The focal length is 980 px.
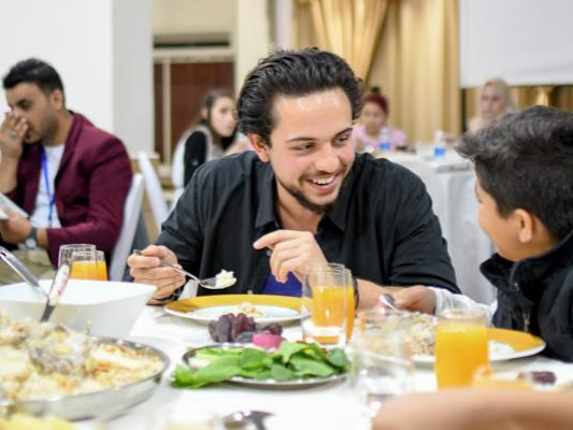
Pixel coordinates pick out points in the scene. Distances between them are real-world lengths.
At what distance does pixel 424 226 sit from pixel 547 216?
562 mm

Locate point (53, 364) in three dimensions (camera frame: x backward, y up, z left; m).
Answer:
(-1.31, -0.20, 0.31)

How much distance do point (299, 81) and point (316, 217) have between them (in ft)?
1.19

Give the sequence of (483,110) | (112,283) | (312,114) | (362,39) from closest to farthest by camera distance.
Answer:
1. (112,283)
2. (312,114)
3. (483,110)
4. (362,39)

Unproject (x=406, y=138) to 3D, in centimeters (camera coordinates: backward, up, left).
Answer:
(-1101, 86, -135)

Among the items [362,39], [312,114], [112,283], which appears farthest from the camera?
[362,39]

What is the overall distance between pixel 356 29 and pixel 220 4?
2.37 meters

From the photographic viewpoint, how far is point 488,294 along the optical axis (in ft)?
15.7

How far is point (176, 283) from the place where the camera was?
223 cm

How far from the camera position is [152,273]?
220 cm

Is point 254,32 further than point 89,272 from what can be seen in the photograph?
Yes

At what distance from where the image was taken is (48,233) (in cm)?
386

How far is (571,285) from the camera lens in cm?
176

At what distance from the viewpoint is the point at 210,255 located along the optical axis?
2.61 metres

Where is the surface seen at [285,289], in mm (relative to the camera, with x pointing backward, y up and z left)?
(-2472, -187, 3)

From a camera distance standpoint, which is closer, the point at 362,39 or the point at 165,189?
the point at 165,189

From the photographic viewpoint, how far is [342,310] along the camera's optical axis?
1720 millimetres

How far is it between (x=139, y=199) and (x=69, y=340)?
2682 millimetres

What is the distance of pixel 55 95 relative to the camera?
425 cm

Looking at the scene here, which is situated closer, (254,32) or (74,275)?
(74,275)

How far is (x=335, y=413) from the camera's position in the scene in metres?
1.30

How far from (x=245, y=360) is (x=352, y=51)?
400 inches

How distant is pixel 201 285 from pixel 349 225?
1.37 feet
